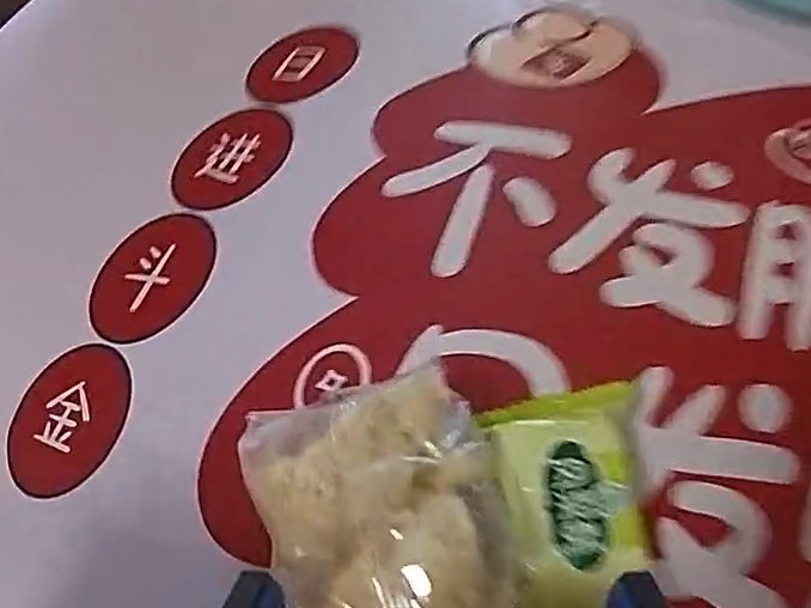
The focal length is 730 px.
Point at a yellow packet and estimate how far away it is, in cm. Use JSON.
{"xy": [563, 450], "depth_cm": 20.4}
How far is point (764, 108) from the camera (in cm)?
28.0
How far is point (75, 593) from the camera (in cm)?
21.9
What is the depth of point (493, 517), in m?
0.19
